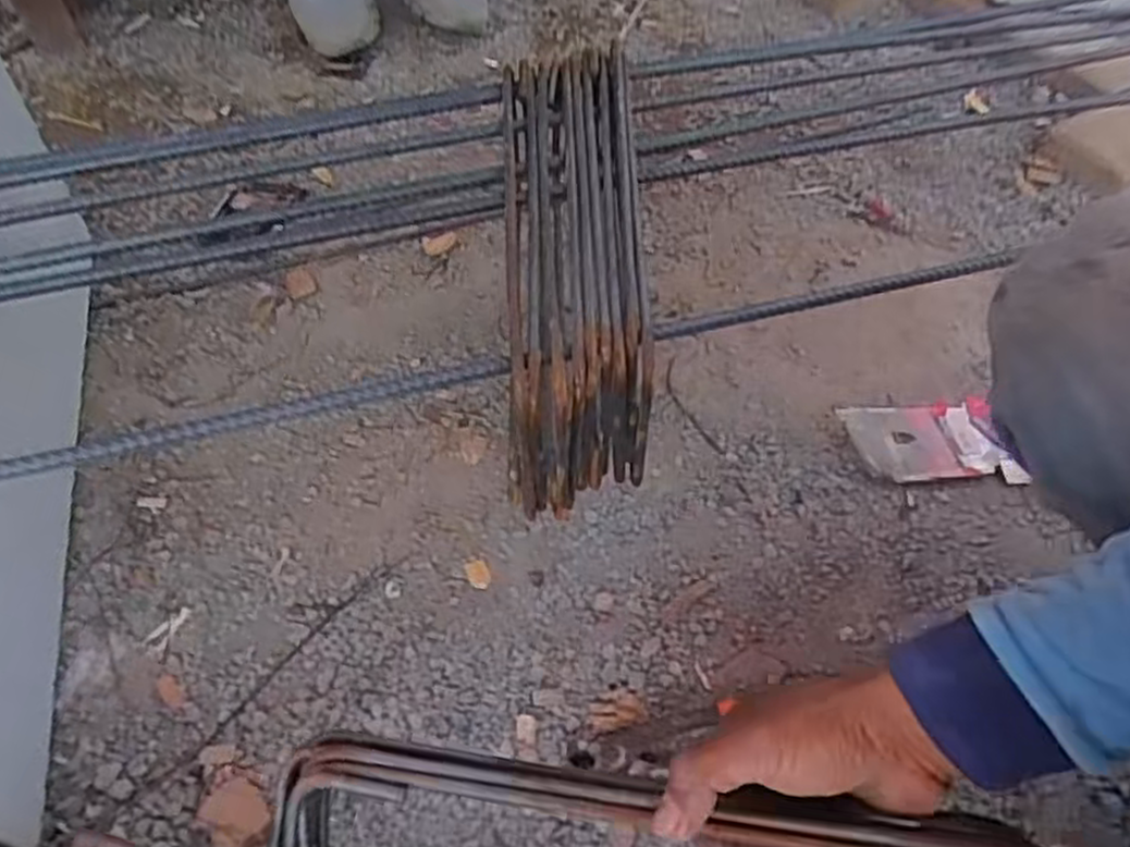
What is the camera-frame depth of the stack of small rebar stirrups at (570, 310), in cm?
58.9
